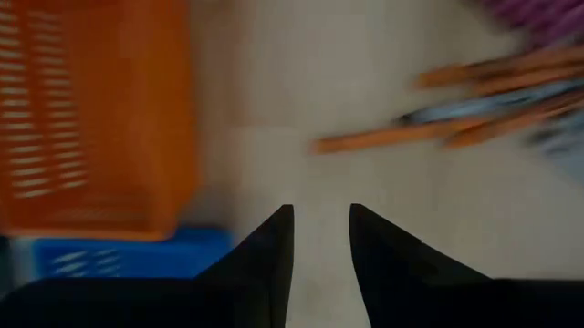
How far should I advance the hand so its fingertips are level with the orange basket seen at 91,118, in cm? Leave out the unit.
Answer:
11.0
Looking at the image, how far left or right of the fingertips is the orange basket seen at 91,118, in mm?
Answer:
left 153
